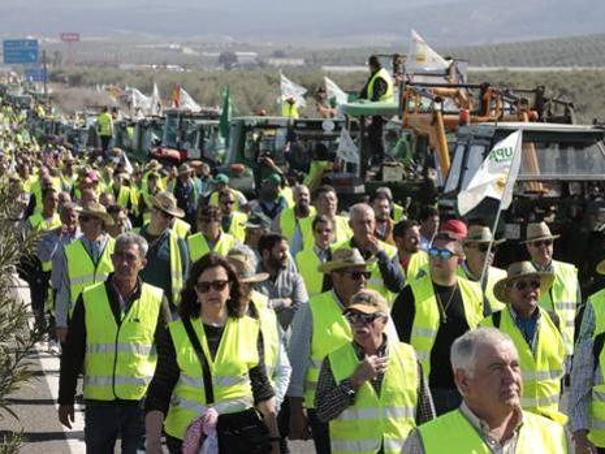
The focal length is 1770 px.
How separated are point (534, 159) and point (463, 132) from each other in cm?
93

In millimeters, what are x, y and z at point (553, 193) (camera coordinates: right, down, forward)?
(2428, -327, 17133)

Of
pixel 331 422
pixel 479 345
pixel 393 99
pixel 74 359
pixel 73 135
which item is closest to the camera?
pixel 479 345

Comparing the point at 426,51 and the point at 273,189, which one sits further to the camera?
the point at 426,51

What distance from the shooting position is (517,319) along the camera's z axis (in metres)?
8.75

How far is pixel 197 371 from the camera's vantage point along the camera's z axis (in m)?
7.90

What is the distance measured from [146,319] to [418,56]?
18.5 m

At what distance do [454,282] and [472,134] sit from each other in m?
8.08

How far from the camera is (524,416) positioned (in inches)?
227

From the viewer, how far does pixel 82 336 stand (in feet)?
30.7

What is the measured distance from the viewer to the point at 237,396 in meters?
7.96

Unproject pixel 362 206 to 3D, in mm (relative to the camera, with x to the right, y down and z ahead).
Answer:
(398, -139, 11809)

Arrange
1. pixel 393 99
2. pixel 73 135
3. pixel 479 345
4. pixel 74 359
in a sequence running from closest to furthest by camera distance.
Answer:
pixel 479 345 < pixel 74 359 < pixel 393 99 < pixel 73 135

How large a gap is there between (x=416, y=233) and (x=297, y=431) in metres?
4.05

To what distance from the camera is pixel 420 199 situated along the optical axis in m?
21.8

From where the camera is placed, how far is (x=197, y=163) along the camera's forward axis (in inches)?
1021

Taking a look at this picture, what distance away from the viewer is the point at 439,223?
15848 mm

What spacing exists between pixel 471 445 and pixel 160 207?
7414mm

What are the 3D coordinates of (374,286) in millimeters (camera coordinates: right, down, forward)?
(449, 376, 11137)

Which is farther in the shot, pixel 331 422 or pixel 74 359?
pixel 74 359

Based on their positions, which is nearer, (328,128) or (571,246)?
(571,246)

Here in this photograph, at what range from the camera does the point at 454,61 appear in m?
26.6

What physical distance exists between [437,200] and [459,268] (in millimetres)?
7863
